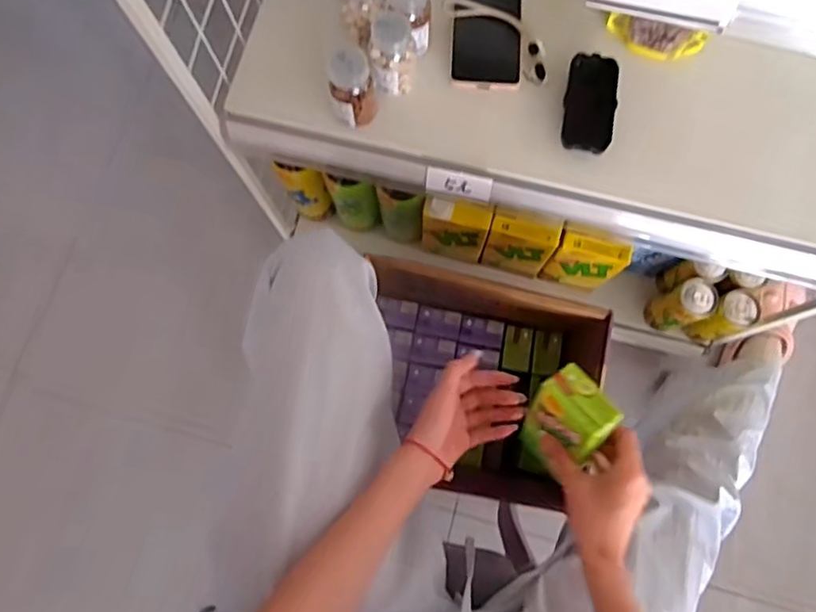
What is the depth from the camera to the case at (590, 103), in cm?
63.9
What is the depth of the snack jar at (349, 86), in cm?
60.6
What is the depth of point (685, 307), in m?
0.883
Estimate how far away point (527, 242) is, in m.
0.870
